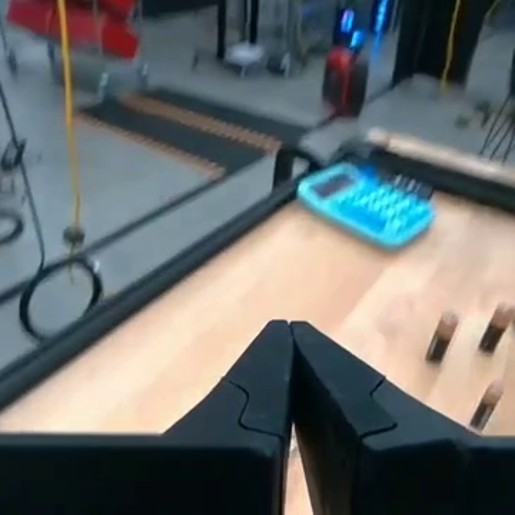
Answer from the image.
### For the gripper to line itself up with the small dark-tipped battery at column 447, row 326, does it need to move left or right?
right

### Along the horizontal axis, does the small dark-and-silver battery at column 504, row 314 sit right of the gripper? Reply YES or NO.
YES

